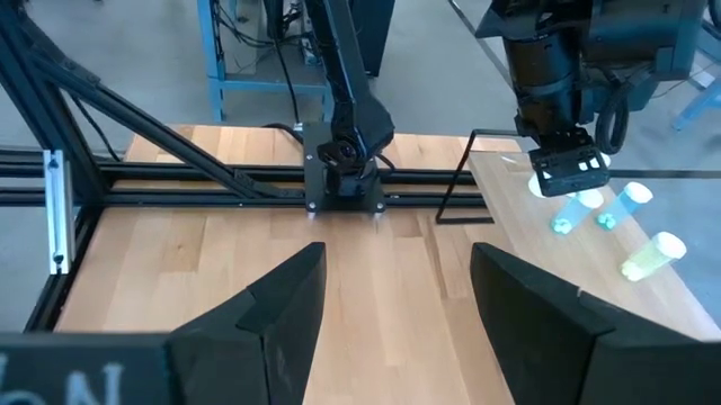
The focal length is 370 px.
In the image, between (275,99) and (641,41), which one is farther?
(275,99)

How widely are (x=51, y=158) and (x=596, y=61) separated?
58.6 centimetres

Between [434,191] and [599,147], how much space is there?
0.33m

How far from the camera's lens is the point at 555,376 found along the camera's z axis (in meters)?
0.07

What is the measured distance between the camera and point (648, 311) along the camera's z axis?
1.228ft

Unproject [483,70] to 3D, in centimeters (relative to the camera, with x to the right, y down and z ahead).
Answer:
(99.8, -102.5, 285.9)

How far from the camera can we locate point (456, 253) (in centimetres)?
56.9

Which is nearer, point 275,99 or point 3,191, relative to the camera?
point 3,191

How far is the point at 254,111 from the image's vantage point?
2020 millimetres

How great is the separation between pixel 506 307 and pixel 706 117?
13.592 ft

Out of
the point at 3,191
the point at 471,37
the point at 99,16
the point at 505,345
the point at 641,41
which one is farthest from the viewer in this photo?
the point at 471,37

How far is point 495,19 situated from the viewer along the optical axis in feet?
0.99

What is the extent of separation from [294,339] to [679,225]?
269.9 cm

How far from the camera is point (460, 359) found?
0.46 m

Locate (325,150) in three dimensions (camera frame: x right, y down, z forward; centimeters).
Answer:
(-4.8, -7.1, 52.3)

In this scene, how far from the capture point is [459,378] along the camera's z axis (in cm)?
44.3

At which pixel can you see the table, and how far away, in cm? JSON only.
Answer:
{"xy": [389, 291], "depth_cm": 50.6}

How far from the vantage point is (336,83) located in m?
0.46
